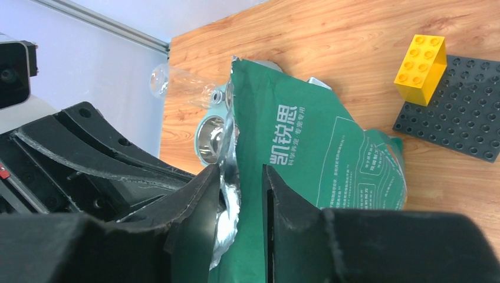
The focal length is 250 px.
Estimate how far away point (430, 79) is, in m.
0.33
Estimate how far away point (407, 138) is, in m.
0.40
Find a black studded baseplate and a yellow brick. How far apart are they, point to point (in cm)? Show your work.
Black studded baseplate: pixel (457, 123), depth ≈ 35.1 cm
Yellow brick: pixel (422, 68), depth ≈ 30.3 cm
Gap across the image ≈ 10.4 cm
Depth gap = 35.1 - 30.3 = 4.8 cm
Straight-line distance = √(gap across the image² + depth gap²) = √(10.4² + 4.8²) = 11.5 cm
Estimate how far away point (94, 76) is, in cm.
76.1
